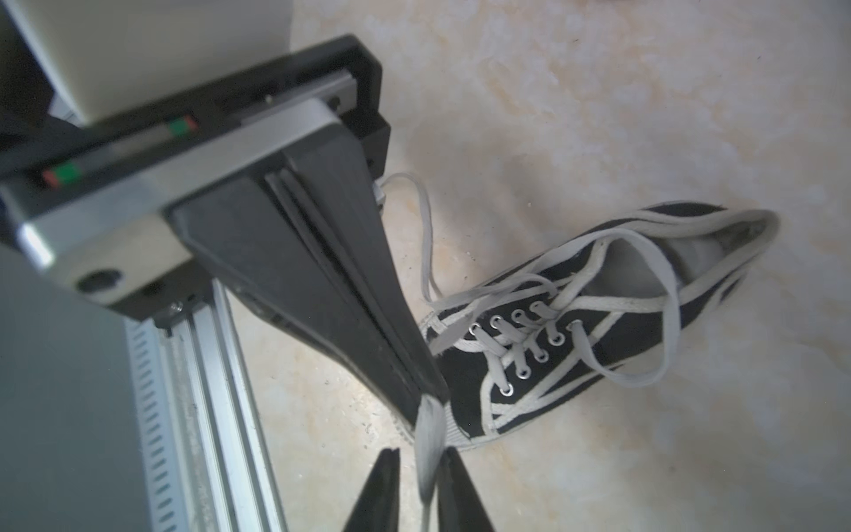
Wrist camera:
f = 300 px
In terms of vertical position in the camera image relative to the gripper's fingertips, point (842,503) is further down.
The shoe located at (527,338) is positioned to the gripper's right.
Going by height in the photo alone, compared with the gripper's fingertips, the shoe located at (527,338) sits higher.
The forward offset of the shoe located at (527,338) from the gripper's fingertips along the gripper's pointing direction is 0.086 m.
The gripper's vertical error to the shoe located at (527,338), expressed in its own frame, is 0.022 m down.
